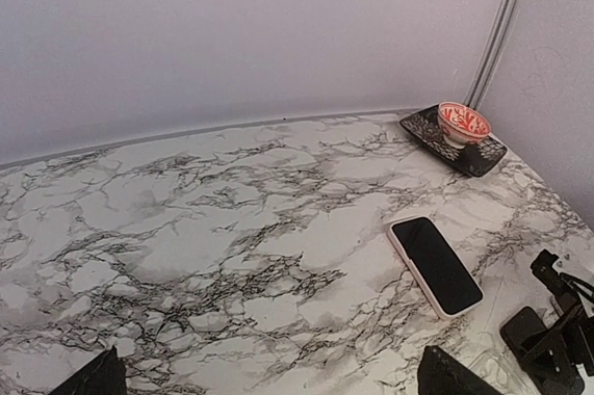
remaining stroke from fingertips to the phone	0.232 meters
the phone lateral offset from the jaws	right by 0.219 meters
